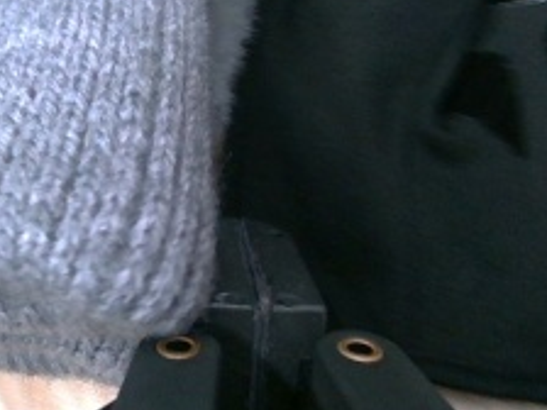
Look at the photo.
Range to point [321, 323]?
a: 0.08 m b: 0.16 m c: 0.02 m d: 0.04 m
a
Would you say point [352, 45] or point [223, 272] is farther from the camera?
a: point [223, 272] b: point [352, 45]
b
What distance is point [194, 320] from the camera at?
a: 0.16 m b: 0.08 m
b
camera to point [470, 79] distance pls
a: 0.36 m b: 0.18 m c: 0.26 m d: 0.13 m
d
